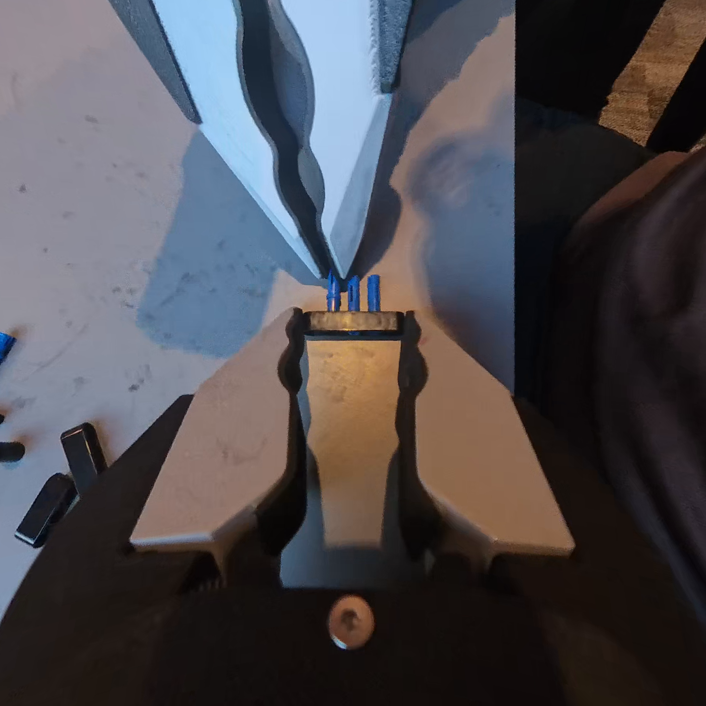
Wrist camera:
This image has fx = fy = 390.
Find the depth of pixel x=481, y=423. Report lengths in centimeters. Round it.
8cm
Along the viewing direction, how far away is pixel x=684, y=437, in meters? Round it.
0.15m
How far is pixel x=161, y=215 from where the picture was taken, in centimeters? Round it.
16cm
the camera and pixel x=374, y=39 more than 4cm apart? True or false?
True
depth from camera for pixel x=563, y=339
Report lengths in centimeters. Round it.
22cm
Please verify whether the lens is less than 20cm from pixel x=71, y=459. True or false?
True
